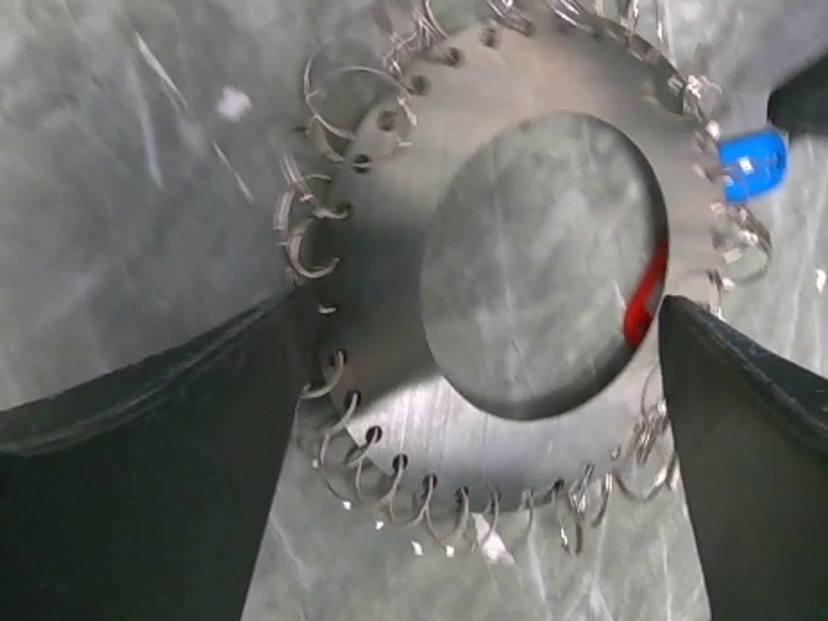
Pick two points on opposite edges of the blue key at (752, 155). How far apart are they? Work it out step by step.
True span ≈ 2.3 cm
Edge pixels: (748, 132), (760, 194)
Span in the image = √((760 − 748)² + (194 − 132)²) = 63 px
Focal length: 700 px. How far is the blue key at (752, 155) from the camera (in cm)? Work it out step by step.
Depth = focal length × true span ÷ span in the image = 700 × 2.3 ÷ 63 = 25.6 cm
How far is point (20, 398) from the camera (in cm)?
13.1
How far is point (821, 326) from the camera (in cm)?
30.0
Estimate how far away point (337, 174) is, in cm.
16.5
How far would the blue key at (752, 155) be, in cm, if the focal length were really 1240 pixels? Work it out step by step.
Depth = focal length × true span ÷ span in the image = 1240 × 2.3 ÷ 63 = 45.3 cm
